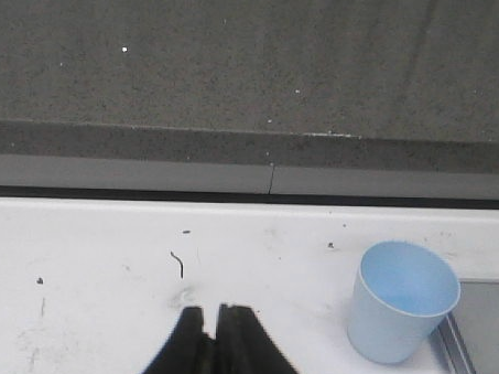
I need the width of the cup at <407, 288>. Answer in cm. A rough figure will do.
Width-wise, the cup at <407, 288> comes in at 7 centimetres.
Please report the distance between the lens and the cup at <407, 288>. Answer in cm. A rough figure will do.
Measured from the camera, the cup at <407, 288> is 46 centimetres away.
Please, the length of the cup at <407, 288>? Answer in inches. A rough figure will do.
The span of the cup at <407, 288> along its longest direction is 4 inches.
